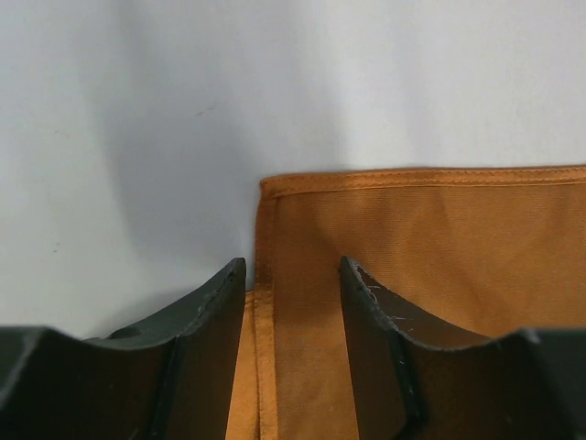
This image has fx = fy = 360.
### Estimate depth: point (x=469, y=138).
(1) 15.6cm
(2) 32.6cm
1

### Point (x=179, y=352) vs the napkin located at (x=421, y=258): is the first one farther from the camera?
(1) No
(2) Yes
1

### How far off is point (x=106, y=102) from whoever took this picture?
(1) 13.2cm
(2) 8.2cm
1

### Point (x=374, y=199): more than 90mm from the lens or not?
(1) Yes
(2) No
1

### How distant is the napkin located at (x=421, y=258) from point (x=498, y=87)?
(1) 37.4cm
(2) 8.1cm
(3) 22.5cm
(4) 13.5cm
2

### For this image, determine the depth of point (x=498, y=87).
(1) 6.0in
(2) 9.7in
1

